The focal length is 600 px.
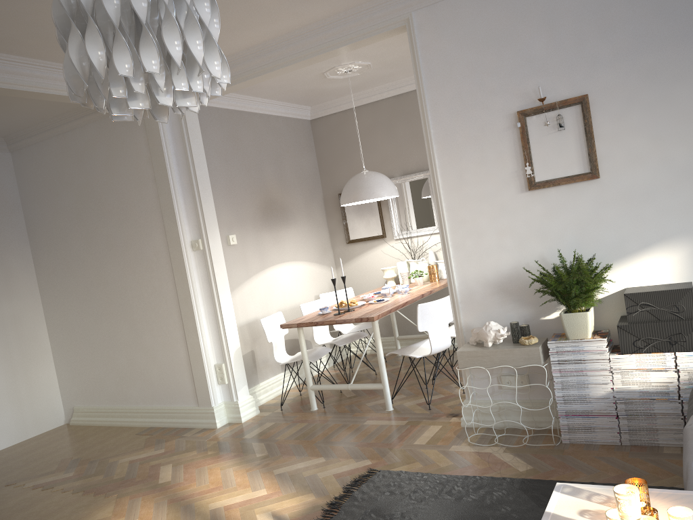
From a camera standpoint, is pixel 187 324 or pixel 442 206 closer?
pixel 442 206

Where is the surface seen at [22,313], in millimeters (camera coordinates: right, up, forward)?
(-3045, -417, 5643)

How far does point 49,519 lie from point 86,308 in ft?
7.54

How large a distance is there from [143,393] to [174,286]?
1088 millimetres

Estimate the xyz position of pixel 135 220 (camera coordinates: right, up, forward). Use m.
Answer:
(-1.76, 0.41, 5.02)

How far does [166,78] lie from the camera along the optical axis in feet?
4.20

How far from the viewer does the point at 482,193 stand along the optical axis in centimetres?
369

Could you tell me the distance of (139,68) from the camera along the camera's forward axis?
1230mm

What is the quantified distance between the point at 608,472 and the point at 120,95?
2.82 meters

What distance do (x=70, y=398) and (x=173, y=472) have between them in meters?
2.34

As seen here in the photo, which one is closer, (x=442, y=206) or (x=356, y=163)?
(x=442, y=206)

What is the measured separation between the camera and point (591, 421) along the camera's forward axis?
10.9 ft

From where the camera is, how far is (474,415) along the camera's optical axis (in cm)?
389

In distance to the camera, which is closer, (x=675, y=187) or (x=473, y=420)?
(x=675, y=187)

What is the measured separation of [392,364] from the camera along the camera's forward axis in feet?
19.7

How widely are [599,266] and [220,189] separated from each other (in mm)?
3221

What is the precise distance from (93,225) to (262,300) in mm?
1626

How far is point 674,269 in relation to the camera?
3.24 m

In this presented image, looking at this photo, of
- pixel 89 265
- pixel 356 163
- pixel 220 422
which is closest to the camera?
pixel 220 422

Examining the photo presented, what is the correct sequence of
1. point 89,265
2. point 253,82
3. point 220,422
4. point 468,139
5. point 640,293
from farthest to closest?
point 89,265
point 220,422
point 253,82
point 468,139
point 640,293

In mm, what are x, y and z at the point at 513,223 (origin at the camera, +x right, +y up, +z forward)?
(1011, 280, 3622)

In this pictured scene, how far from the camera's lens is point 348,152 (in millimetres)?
6495

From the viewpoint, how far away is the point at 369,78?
226 inches
